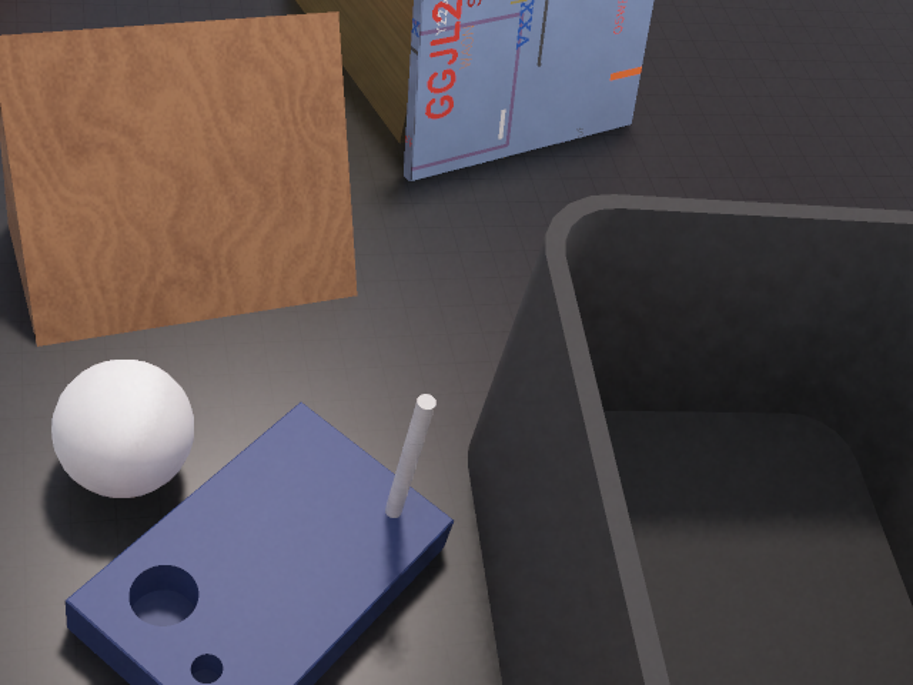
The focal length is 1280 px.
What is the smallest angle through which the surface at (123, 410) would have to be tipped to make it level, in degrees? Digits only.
22
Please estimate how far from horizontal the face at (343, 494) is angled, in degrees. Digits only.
0
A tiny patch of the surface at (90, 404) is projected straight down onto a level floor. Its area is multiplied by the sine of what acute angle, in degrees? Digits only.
60
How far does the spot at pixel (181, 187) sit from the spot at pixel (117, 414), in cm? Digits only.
9.2
